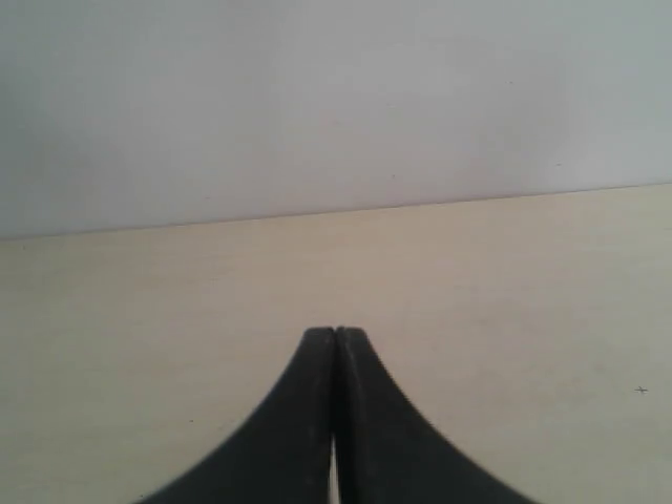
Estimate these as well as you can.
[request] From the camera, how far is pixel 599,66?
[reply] Approximately 695 mm.
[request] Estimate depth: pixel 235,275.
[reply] It's about 568 mm away.
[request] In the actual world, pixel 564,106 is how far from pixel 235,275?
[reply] The distance is about 499 mm.
